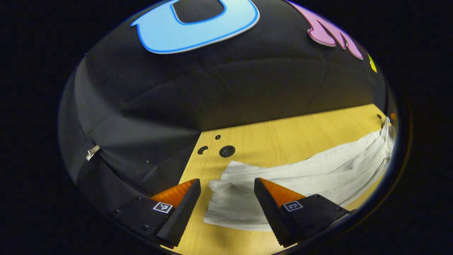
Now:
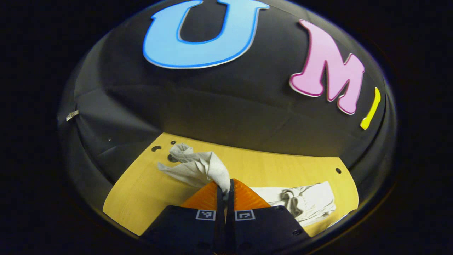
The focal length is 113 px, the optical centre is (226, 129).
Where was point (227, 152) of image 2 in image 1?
[280, 127]
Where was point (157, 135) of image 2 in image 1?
[197, 137]
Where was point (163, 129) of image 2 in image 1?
[201, 129]
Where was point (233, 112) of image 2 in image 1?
[277, 77]
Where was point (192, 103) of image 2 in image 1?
[229, 81]
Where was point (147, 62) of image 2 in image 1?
[157, 55]
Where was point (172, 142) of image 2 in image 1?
[217, 137]
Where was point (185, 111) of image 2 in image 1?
[223, 93]
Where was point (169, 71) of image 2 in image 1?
[189, 53]
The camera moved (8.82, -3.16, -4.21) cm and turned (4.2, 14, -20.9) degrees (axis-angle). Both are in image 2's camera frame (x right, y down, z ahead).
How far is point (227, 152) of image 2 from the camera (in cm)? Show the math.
Same point in image 1: (280, 127)
Lens distortion: too large to triangulate
Depth ≈ 44.2 cm
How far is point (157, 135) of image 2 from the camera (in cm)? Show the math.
Same point in image 1: (197, 137)
Lens distortion: too large to triangulate
Depth ≈ 48.5 cm
